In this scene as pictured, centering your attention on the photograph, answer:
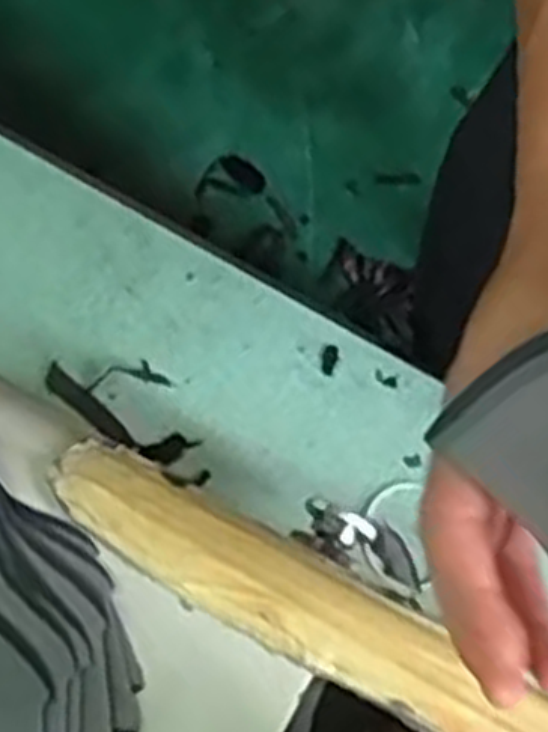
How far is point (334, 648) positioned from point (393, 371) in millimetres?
208

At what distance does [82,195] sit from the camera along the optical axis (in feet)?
2.009

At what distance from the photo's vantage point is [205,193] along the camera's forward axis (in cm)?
141.1

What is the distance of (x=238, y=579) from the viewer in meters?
0.412

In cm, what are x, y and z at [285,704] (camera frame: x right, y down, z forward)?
(0.4, 12.1, 39.9)

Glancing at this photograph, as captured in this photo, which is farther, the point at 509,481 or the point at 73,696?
the point at 73,696

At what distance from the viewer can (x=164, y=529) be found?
1.371 feet

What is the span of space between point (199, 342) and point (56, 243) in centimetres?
9.7

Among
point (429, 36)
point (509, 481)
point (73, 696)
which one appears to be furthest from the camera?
point (429, 36)

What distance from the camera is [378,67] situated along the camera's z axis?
57.81 inches

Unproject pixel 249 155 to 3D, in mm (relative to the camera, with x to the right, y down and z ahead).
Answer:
(-32, -267, 1426)

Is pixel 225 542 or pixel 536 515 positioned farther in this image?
pixel 225 542

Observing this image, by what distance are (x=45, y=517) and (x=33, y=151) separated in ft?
0.906

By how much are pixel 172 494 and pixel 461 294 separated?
36.5cm

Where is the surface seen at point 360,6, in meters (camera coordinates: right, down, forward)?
(0.114, -0.474, 1.489)

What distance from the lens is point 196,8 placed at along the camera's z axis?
1470 mm

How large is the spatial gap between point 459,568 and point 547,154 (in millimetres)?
137

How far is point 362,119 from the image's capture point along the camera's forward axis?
1.447m

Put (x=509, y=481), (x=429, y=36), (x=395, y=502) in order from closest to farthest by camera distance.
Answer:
(x=509, y=481)
(x=395, y=502)
(x=429, y=36)

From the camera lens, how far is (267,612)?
1.336 feet

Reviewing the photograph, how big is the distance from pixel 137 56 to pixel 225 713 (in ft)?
3.877

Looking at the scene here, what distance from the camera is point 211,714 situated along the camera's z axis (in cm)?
39.7

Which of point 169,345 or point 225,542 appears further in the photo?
point 169,345
